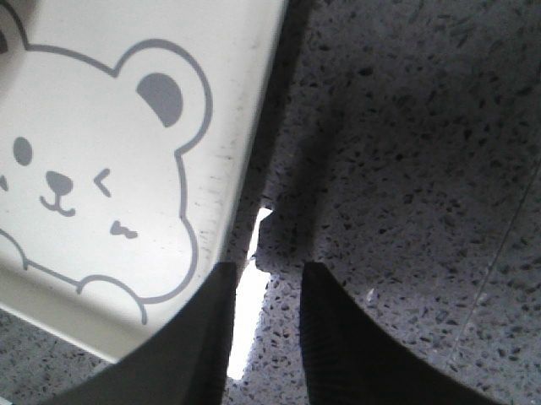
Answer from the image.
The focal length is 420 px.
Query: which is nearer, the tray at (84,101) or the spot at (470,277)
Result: The spot at (470,277).
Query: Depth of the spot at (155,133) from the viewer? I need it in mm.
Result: 133 mm.
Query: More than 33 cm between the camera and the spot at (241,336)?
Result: No.
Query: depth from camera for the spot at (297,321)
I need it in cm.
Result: 13.6 cm.
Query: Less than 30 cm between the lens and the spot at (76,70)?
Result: Yes.
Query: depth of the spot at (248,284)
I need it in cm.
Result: 13.8 cm.
